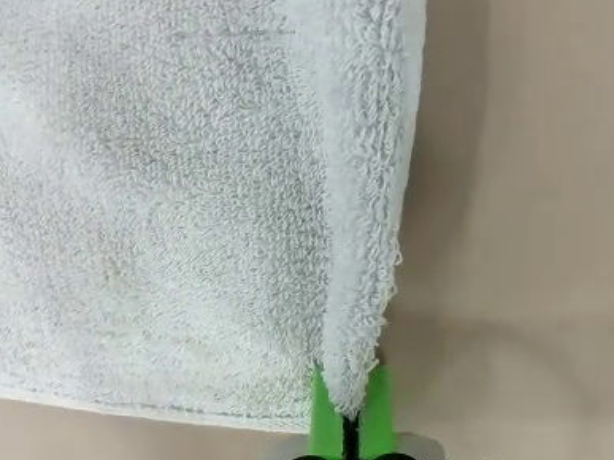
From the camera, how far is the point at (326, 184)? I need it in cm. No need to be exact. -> 13 cm.
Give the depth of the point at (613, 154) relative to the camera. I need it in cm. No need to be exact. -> It's 12 cm away.
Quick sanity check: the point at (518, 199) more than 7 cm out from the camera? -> Yes.
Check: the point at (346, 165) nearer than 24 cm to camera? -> Yes.
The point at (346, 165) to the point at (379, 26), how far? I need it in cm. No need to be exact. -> It's about 3 cm.
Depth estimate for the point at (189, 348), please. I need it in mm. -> 156 mm.
